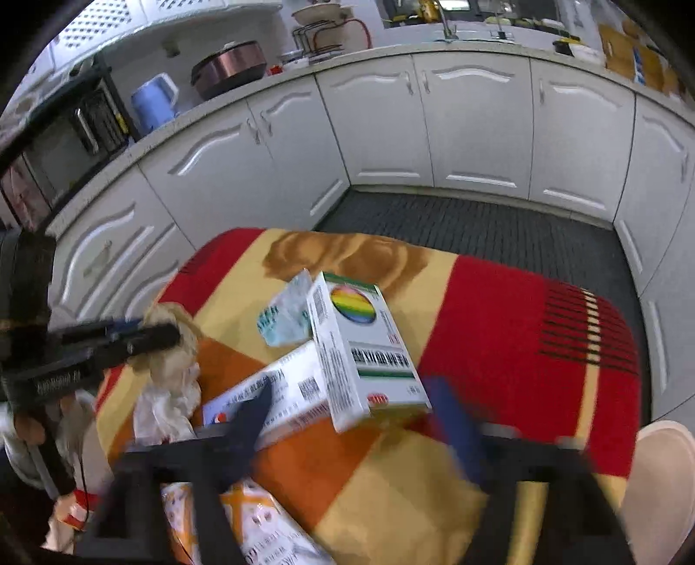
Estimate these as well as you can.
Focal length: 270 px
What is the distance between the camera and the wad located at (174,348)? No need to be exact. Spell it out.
Sixteen centimetres.
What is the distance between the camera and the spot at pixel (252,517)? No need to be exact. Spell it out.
Twelve centimetres.
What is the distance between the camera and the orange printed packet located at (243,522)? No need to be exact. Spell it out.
Twelve centimetres.
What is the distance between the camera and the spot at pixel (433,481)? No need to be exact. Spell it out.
Thirteen centimetres.
